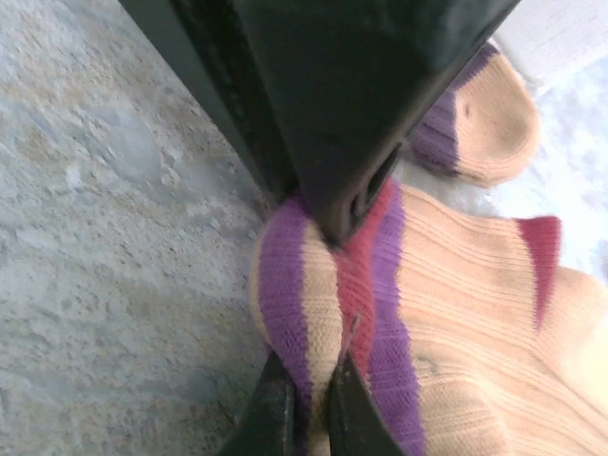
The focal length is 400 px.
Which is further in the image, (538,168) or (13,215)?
(538,168)

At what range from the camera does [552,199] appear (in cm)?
22.4

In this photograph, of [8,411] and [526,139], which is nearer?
[8,411]

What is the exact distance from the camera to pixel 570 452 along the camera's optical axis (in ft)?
0.470

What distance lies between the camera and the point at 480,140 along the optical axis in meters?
0.166

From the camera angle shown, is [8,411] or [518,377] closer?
[8,411]

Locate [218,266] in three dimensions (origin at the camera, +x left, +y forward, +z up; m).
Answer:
(0.022, 0.103, -0.010)

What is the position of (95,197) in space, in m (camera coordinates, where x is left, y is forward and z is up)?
(0.048, 0.091, 0.007)

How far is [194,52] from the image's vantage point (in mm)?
50

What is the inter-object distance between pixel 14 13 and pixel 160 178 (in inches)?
2.04

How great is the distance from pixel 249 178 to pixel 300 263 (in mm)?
42

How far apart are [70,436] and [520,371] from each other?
0.449 feet

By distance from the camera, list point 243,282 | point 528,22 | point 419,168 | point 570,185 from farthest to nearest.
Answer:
point 570,185
point 528,22
point 419,168
point 243,282

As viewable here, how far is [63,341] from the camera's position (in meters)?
0.079

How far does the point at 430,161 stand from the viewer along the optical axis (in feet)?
0.494

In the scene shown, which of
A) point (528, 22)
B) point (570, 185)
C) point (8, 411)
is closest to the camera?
point (8, 411)

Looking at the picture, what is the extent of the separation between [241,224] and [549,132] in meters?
0.234

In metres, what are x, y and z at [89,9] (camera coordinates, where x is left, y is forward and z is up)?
(0.058, 0.105, 0.059)

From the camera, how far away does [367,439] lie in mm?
57

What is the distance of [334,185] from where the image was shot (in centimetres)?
6.0

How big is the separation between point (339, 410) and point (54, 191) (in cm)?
7.5

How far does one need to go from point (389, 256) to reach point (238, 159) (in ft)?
0.175

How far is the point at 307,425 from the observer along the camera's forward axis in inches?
3.03
